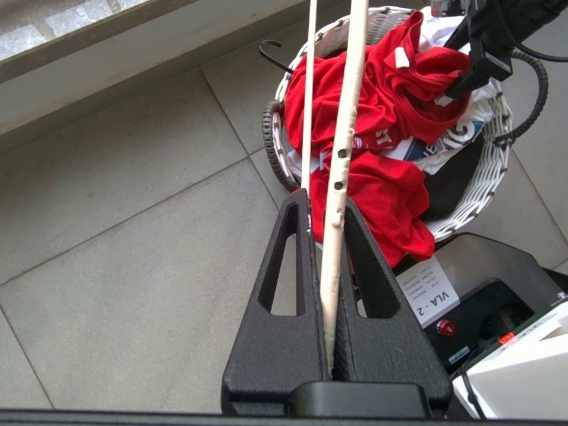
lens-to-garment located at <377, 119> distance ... 19.9 inches
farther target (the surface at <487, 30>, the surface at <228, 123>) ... The surface at <228, 123>
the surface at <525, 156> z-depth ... 39.2 inches
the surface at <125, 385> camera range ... 31.5 inches
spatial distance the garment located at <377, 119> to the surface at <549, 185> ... 29.6 inches
